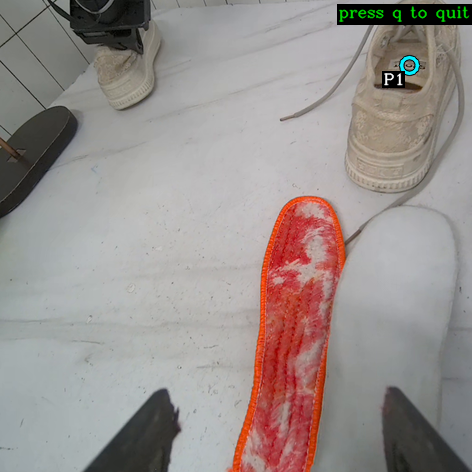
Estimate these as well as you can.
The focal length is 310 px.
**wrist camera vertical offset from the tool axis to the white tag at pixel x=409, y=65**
3.3 inches up

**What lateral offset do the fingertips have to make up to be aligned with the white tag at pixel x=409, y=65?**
5.0 inches right

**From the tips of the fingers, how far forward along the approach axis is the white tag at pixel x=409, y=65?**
10.8 inches

